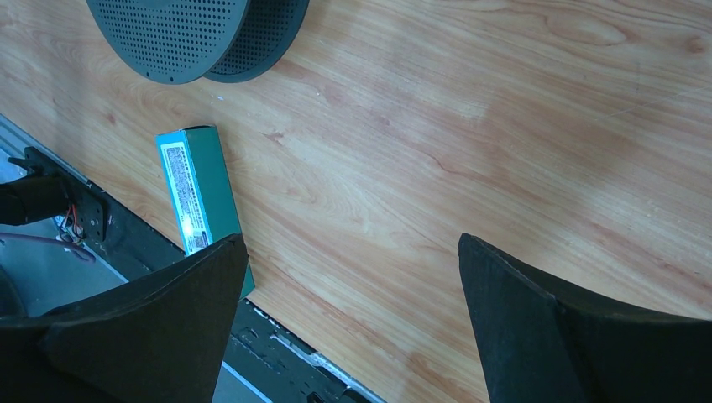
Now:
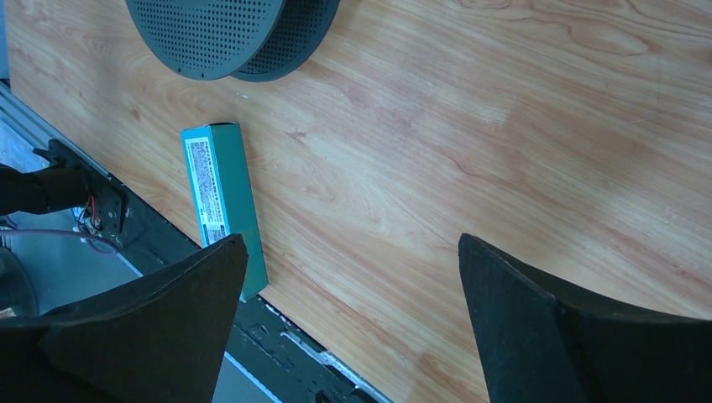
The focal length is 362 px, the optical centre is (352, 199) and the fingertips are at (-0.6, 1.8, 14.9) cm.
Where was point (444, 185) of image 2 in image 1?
[425, 183]
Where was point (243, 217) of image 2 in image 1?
[224, 221]
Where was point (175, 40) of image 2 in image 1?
[141, 43]
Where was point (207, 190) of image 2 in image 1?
[186, 196]
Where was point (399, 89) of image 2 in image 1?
[375, 86]
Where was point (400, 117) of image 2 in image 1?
[378, 115]
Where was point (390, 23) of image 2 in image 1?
[363, 18]
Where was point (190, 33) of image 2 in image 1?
[155, 35]
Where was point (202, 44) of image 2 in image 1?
[169, 46]
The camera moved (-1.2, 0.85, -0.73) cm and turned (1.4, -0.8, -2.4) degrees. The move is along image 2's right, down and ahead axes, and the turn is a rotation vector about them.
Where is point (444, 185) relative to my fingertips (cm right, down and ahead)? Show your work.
In image 1: (425, 183)
Lens distortion: small
Without the rotation = (425, 183) rotated by (-1.4, 0.8, 2.4) degrees = (431, 195)
Shift in x = 431 - 444 = -13 px
Pixels from centre = 431 - 352 = 79 px
Depth = (focal length · move right - pixels from centre · move ahead) / shift = (362 · (-1.2) - 79 · (-0.73)) / (-13) = (-434.4 - (-57.67)) / (-13) = -376.73 / (-13) = 29.0 cm
Right of the camera = (x - centre x) · depth / focal length = (444 - 352) · 29.0 / 362 = 7.4 cm
Down from the camera = (y - centre y) · depth / focal length = (185 - 199) · 29.0 / 362 = -1.1 cm
Offset = (right, down, depth) - fingertips = (7.4, -1.1, 29.0) - (-0.6, 1.8, 14.9) = (8.0, -2.9, 14.1) cm
Would the fingertips close on that exact spot? no
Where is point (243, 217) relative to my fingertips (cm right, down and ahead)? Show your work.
In image 1: (224, 221)
Lens distortion: small, but the shift is too small to rely on once the turn is undone
Depth by eye ≈ 38.4 cm
Right of the camera = (x - centre x) · depth / focal length = (243 - 352) · 38.4 / 362 = -11.6 cm
Down from the camera = (y - centre y) · depth / focal length = (217 - 199) · 38.4 / 362 = 1.9 cm
Offset = (right, down, depth) - fingertips = (-11.6, 1.9, 38.4) - (-0.6, 1.8, 14.9) = (-11.0, 0.1, 23.5) cm
Would the fingertips close on that exact spot? no
